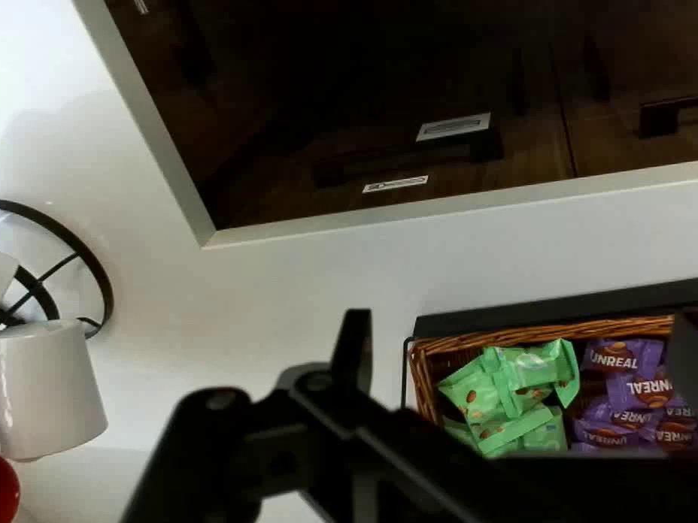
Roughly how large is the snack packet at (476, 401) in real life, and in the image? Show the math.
Real size ≈ 6.1 cm
Opposite edges: (457, 370), (487, 420)
Size in the image = √((487 − 457)² + (420 − 370)²) = 58 px
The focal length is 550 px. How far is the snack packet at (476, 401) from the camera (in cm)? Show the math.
Distance from the camera = focal length × real size ÷ size in the image = 550 × 6.1 ÷ 58 = 57.8 cm
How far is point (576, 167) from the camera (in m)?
0.528
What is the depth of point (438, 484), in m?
0.081
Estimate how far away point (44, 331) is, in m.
0.503
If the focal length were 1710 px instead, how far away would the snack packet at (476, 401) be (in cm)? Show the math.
Distance from the camera = focal length × real size ÷ size in the image = 1710 × 6.1 ÷ 58 = 179.8 cm
